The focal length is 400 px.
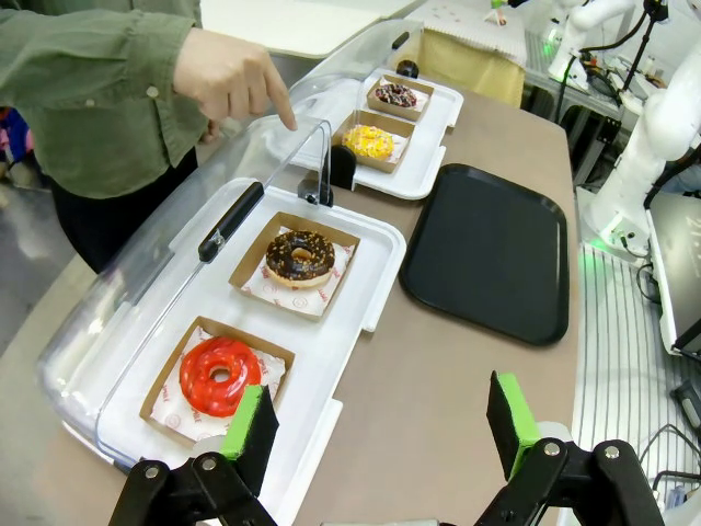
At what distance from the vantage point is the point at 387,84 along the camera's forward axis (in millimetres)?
845

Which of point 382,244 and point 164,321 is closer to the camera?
point 164,321

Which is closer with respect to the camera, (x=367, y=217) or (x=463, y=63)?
(x=367, y=217)

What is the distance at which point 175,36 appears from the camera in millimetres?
285

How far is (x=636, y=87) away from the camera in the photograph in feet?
4.32

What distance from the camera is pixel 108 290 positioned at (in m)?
0.41

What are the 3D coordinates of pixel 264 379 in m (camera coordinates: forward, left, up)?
(0.428, 0.096, -0.125)

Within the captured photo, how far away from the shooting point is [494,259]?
1.979 ft

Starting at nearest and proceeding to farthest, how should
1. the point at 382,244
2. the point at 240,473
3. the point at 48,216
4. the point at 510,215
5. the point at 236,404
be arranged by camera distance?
the point at 240,473 < the point at 236,404 < the point at 382,244 < the point at 510,215 < the point at 48,216

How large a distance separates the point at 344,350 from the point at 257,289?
13.9 centimetres

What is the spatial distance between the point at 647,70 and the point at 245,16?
6.637 ft

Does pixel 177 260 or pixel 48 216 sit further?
pixel 48 216

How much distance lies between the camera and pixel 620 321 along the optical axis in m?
0.67

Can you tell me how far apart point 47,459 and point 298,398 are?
0.33 m

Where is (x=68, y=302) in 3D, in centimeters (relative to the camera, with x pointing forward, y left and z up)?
(130.4, 112.5, -13.6)

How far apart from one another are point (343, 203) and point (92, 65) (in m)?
0.44

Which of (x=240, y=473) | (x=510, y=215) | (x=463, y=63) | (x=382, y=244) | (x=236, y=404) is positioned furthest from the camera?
(x=463, y=63)

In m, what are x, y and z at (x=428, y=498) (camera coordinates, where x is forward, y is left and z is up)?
(0.376, -0.085, -0.248)

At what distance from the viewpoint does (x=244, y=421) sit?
0.11m

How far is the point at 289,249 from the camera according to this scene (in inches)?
20.65

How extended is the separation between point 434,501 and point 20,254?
1961 mm

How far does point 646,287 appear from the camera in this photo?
735 millimetres

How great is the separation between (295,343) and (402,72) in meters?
0.75
